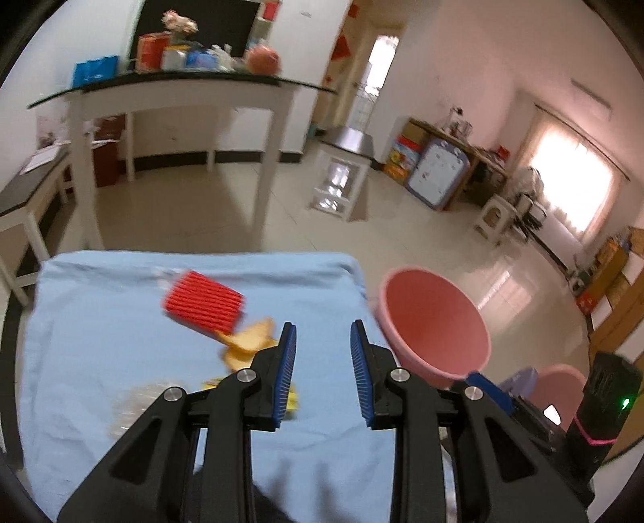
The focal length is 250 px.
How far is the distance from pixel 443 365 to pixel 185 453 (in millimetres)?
471

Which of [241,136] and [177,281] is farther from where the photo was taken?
[241,136]

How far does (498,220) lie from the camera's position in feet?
6.809

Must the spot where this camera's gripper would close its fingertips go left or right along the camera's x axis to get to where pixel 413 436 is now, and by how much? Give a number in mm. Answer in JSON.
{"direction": "right", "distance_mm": 24}

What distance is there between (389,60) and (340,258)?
2.904 m

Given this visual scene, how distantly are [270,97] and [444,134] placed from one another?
218.5 centimetres

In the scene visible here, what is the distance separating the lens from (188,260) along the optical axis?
309mm

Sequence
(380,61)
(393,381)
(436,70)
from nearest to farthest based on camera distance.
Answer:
(393,381), (436,70), (380,61)

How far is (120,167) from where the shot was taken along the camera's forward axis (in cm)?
117.0

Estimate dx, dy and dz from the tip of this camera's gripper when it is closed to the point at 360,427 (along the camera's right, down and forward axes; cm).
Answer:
(3.9, 13.6, 8.9)

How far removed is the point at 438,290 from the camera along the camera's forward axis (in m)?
0.425

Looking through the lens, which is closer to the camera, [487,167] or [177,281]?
[177,281]

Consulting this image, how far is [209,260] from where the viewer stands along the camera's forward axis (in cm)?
32.2

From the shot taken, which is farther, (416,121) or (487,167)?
(487,167)

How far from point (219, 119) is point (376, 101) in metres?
1.851

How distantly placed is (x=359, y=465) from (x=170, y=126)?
189.9cm

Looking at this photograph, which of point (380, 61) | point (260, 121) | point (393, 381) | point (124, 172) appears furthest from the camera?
point (380, 61)

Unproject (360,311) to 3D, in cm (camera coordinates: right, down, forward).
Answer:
(5.3, 6.4, 34.2)

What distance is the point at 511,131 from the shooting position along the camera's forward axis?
326.6cm

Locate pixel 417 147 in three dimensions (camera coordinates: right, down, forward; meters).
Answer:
(0.999, -1.245, 2.262)

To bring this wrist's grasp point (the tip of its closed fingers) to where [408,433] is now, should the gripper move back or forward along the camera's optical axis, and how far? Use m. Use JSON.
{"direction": "back", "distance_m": 0.078}

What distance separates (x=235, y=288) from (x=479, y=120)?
4.299 m

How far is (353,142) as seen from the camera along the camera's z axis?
1.396 metres

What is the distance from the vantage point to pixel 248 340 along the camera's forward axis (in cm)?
25.4

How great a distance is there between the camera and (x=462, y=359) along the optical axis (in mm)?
367

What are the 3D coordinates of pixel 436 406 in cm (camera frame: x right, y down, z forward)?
(3.6, 4.4, 6.3)

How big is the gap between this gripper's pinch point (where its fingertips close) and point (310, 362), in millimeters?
159
